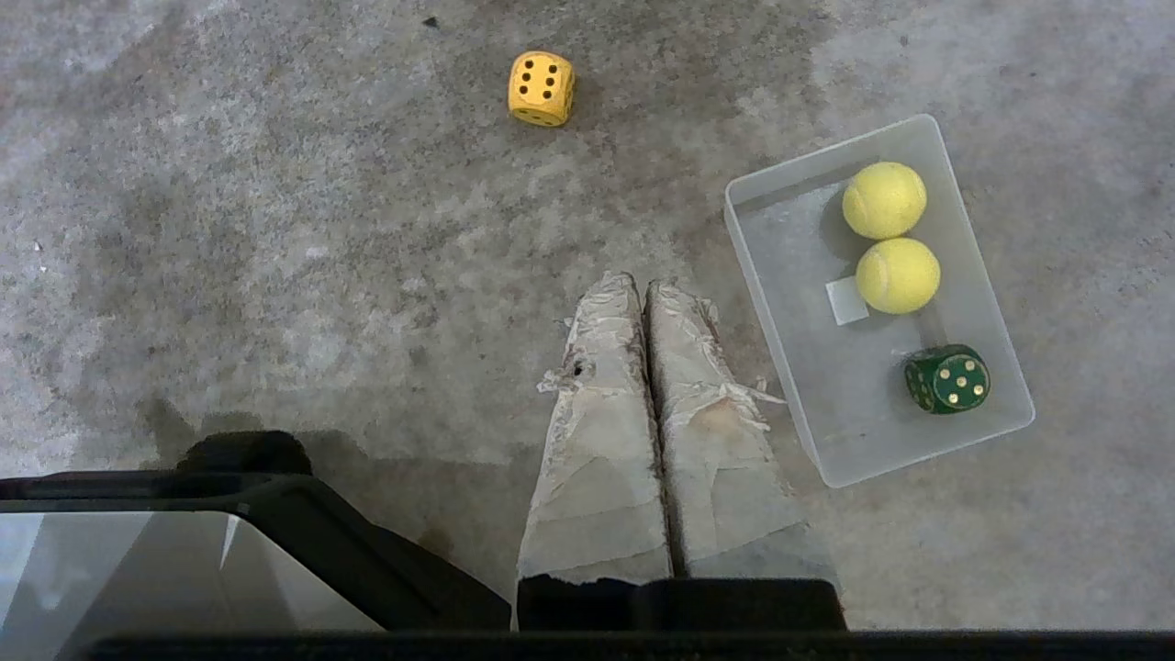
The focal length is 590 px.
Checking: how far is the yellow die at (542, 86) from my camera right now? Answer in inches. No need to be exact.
20 inches
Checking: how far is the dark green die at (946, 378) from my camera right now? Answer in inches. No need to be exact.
20 inches
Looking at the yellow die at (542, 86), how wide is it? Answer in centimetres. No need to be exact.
6 centimetres
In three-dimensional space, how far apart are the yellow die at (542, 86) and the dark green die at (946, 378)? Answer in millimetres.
429 millimetres
